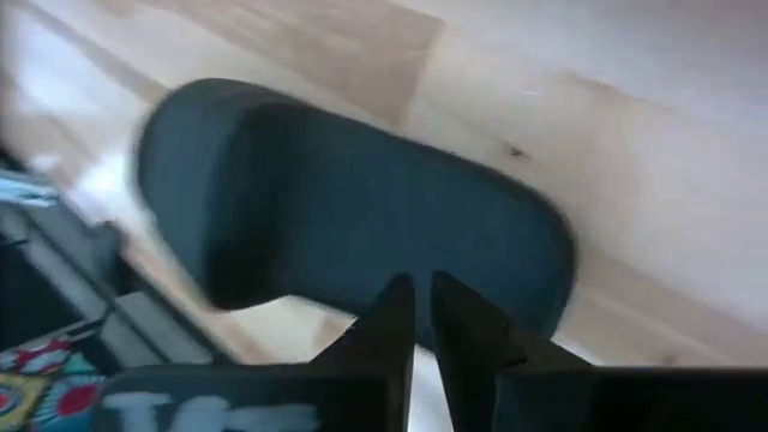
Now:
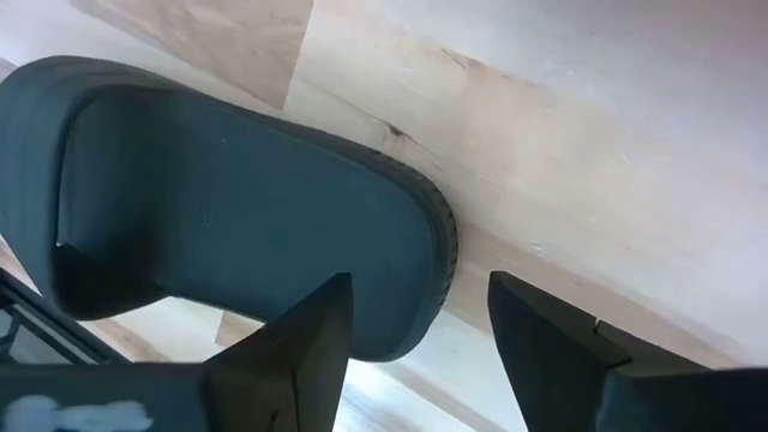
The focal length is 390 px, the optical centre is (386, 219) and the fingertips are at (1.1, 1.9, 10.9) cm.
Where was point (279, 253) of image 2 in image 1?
[394, 261]
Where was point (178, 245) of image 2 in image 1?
[300, 248]
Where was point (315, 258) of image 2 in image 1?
[430, 268]
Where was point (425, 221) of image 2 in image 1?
[550, 239]
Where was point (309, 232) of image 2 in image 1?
[427, 243]
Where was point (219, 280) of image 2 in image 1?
[333, 282]
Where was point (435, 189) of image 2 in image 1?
[558, 209]
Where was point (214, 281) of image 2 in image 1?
[325, 283]
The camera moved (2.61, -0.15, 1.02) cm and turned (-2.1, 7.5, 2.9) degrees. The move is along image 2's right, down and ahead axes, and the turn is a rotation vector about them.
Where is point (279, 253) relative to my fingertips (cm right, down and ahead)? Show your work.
In image 1: (394, 261)
Lens distortion: small
Corrected for the turn = (394, 261) rotated by (2.1, -7.5, -2.9) degrees = (345, 248)
Parallax in x = 345 − 279 = 66 px
Pixels from centre = 345 − 386 = -41 px
Depth = (focal length × move right − pixels from centre × move ahead) / parallax = (390 × 2.61 − (-41) × 1.02) / 66 = (1017.9 − (-41.82)) / 66 = 1059.72 / 66 = 16.1 cm
Right of the camera = (x − centre x) × depth / focal length = (279 − 386) × 16.1 / 390 = -4.4 cm
Down from the camera = (y − centre y) × depth / focal length = (253 − 219) × 16.1 / 390 = 1.4 cm
From the fingertips = (right, down, depth) − fingertips = (-4.4, 1.4, 16.1) − (1.1, 1.9, 10.9) = (-5.5, -0.5, 5.2) cm
Would closing now pinch that exact spot? no
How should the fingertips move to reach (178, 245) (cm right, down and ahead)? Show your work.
In image 1: (300, 248)
Lens distortion: small
Corrected for the turn = (300, 248) rotated by (2.1, -7.5, -2.9) degrees = (246, 240)
Parallax in x = 246 − 178 = 68 px
Pixels from centre = 246 − 386 = -140 px
Depth = (focal length × move right − pixels from centre × move ahead) / parallax = (390 × 2.61 − (-140) × 1.02) / 68 = (1017.9 − (-142.8)) / 68 = 1160.7 / 68 = 17.1 cm
Right of the camera = (x − centre x) × depth / focal length = (178 − 386) × 17.1 / 390 = -9.1 cm
Down from the camera = (y − centre y) × depth / focal length = (245 − 219) × 17.1 / 390 = 1.1 cm
From the fingertips = (right, down, depth) − fingertips = (-9.1, 1.1, 17.1) − (1.1, 1.9, 10.9) = (-10.2, -0.8, 6.2) cm
Would closing now pinch that exact spot? no
